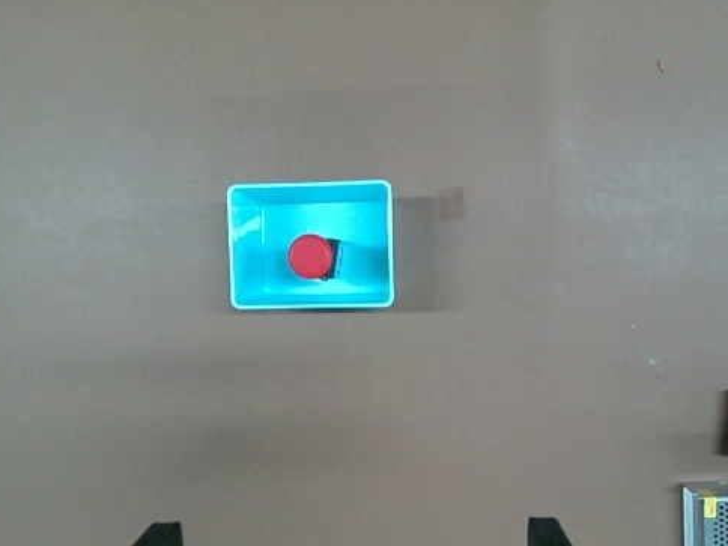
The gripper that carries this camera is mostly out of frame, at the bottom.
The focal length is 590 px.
1. Suppose you drive the end effector forward by 70 cm. Would you still come up short of the red button? (yes/no)
no
